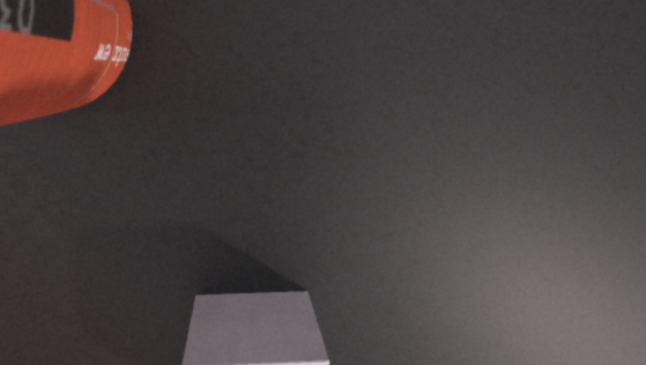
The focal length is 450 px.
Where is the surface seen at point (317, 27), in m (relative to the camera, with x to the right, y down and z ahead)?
(-0.003, -0.062, 0.176)

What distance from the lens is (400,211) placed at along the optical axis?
20.2 cm

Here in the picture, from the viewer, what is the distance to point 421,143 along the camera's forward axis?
0.642 ft

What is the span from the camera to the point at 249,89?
0.177m

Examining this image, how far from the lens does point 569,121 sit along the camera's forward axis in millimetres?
205

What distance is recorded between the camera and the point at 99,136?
170 millimetres

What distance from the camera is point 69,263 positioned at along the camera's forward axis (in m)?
0.180

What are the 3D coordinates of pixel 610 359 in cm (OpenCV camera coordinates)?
(13.7, 8.5, 24.0)

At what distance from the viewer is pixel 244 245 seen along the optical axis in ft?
0.632

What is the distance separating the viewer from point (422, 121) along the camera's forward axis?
193 millimetres

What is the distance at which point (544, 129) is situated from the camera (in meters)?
0.204
